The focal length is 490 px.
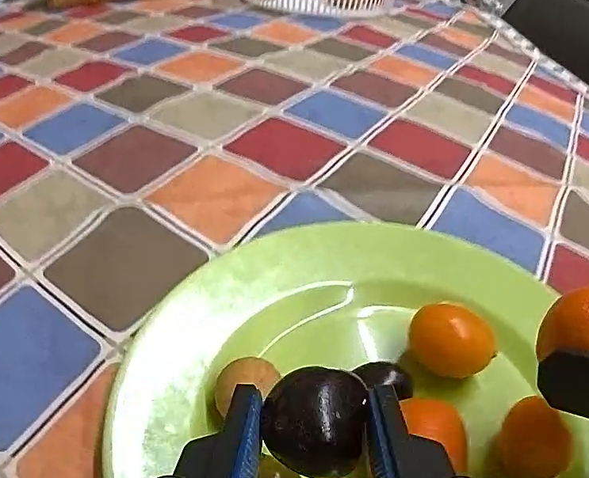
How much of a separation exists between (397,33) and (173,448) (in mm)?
588

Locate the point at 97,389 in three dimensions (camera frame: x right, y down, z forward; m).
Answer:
(-0.083, 0.061, 0.185)

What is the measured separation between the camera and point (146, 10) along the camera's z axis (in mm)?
610

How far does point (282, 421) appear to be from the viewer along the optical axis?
0.104m

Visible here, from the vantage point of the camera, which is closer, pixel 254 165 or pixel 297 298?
pixel 297 298

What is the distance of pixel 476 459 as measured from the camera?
0.552 ft

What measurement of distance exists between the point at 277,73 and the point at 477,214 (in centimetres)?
24.2

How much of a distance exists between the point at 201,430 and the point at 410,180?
0.724 feet

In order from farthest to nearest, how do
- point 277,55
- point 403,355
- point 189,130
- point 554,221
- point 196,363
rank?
1. point 277,55
2. point 189,130
3. point 554,221
4. point 403,355
5. point 196,363

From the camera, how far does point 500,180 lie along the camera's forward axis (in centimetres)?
33.8

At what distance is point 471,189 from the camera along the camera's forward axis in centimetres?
32.2

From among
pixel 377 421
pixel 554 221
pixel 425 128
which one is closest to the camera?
pixel 377 421

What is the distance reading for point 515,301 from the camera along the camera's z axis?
22.0cm

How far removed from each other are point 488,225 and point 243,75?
0.864 ft

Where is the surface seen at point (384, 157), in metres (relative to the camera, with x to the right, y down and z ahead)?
(0.063, -0.058, 0.342)

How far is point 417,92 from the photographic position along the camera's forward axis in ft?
1.460

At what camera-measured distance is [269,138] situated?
1.136 ft

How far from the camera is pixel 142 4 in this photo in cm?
64.0

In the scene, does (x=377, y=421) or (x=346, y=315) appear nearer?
(x=377, y=421)

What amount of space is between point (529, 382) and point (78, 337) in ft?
0.676

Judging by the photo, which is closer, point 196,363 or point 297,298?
point 196,363

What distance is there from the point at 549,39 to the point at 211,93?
552 mm

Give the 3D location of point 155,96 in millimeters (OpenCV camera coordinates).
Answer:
(-117, -121, 390)
